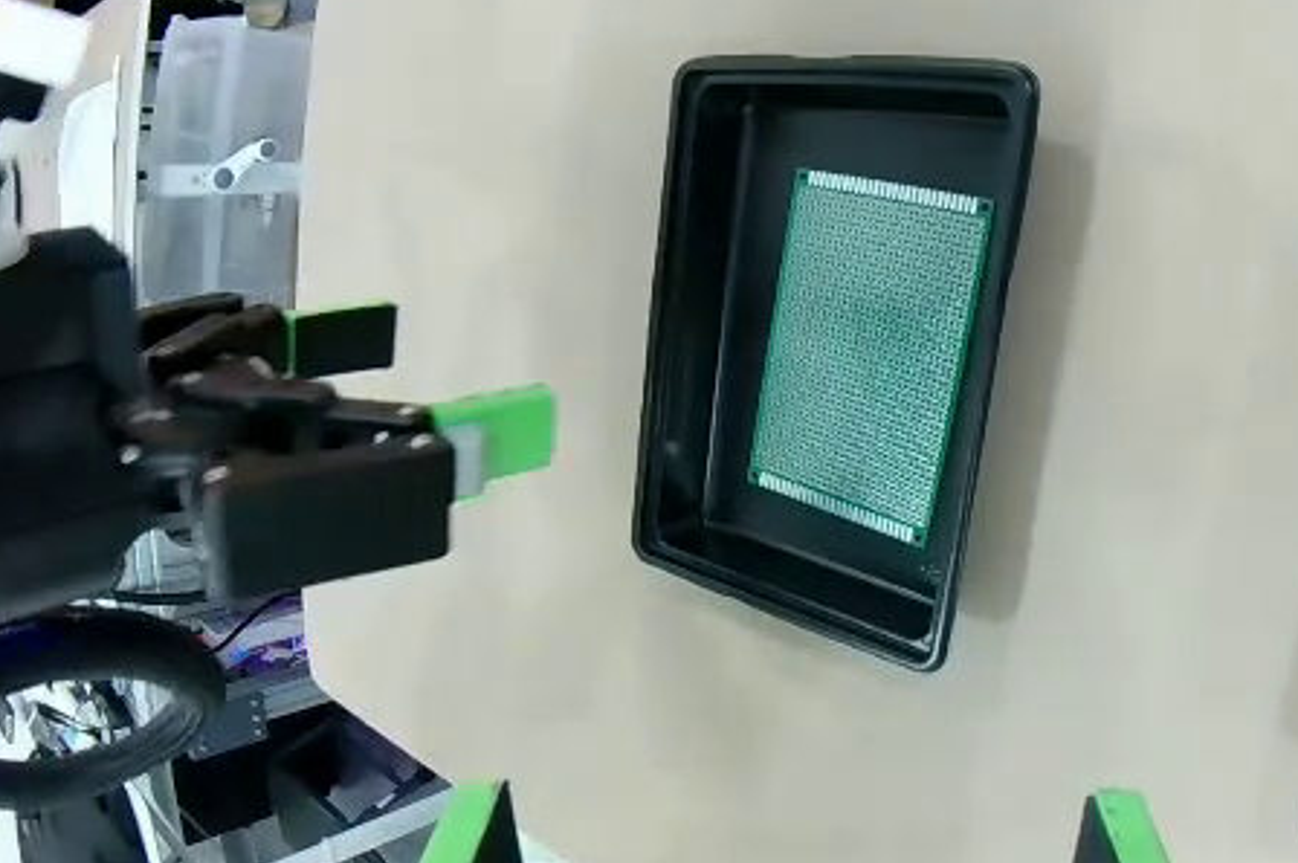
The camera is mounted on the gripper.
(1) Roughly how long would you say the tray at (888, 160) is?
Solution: 19.1 cm
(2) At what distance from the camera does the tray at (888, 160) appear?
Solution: 33.8 cm
